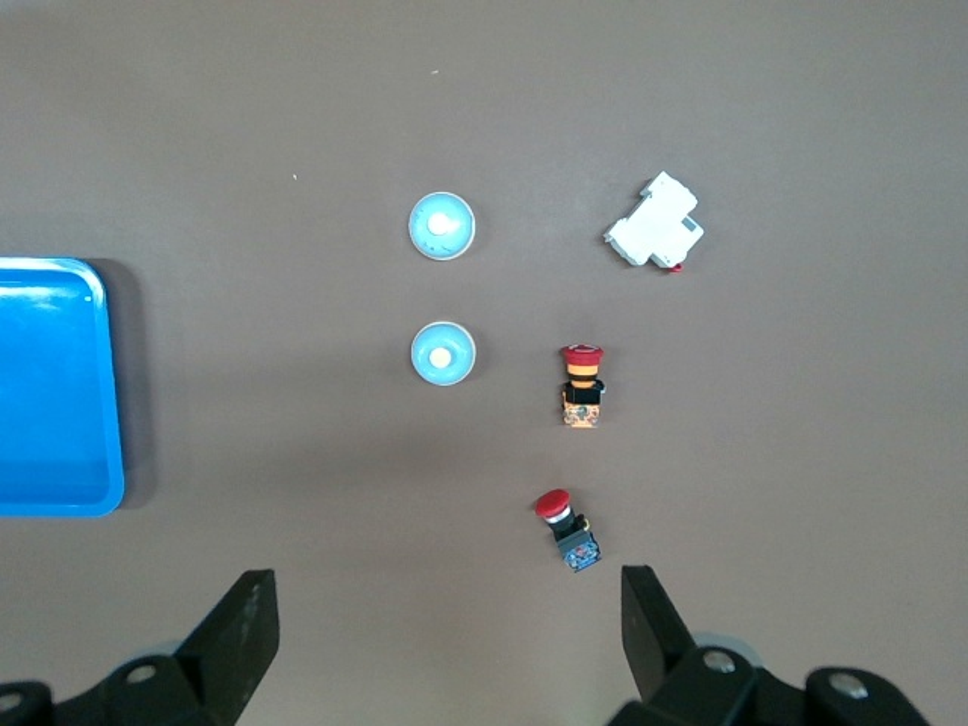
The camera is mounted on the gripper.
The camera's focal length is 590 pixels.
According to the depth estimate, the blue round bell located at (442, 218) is 53.2 centimetres from the camera.
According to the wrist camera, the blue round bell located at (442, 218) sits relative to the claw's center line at 14.9 centimetres up.
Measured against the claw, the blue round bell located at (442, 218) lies left.
